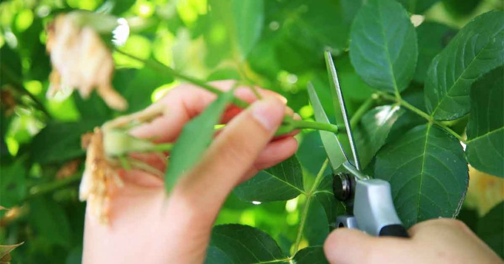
Q1. what's the real distance the pruning shears at (350, 174) to the green stem at (234, 99)
(in cm) Round it.
A1. ~9 centimetres

Q2. How wide is the wilted flower at (110, 157) where the fingers would close on it? (in cm) Round it.
A2. ~4 centimetres

Q3. hey which is further back, the wilted flower at (110, 157) or the pruning shears at (350, 174)
A3. The pruning shears

Q4. Please tell me how long the wilted flower at (110, 157) is. (in cm) Round it.
A4. ~5 centimetres

Q5. What's the z-distance of the green stem at (234, 99) from the camera? (in cm) Round it.
A5. ~37 centimetres

